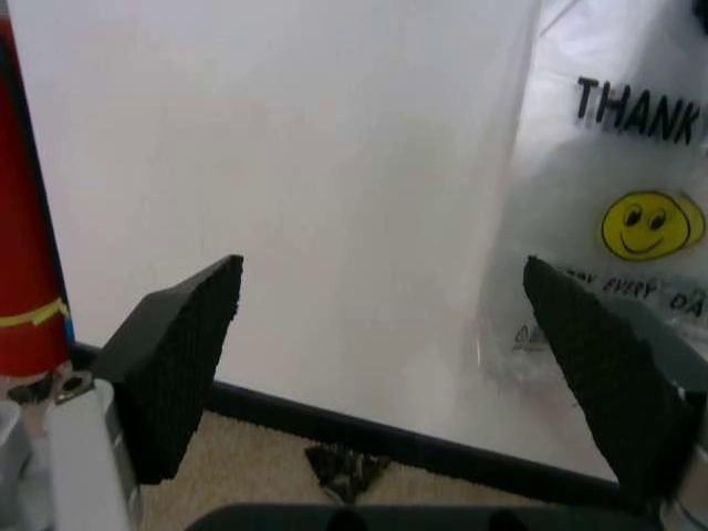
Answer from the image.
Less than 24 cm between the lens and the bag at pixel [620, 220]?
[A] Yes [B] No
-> B
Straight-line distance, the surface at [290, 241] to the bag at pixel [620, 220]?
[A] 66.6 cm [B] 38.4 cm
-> B
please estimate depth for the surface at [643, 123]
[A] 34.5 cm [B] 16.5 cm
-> A
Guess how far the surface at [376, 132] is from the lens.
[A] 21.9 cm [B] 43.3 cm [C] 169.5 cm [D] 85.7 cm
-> B
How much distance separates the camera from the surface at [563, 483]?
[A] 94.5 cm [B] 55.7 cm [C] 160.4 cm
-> B
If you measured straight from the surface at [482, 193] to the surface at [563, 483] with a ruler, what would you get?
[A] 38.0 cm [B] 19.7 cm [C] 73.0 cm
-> A
